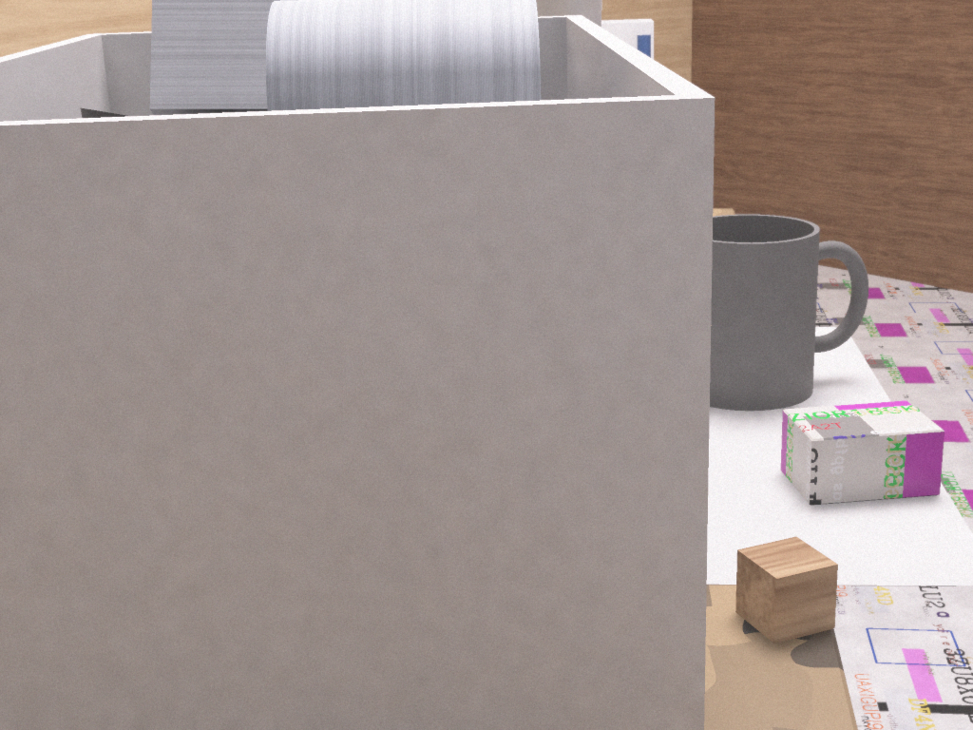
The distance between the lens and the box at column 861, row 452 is 62.1 cm.
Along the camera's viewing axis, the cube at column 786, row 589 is 50.3 cm out.
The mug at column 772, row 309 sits 73.5 cm from the camera.
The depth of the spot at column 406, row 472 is 37.0 cm.
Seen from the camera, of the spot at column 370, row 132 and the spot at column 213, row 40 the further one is the spot at column 213, row 40.
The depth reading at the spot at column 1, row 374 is 35.8 cm.
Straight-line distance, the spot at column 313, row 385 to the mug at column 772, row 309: 42.8 cm.
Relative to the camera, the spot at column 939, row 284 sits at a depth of 386.8 cm.
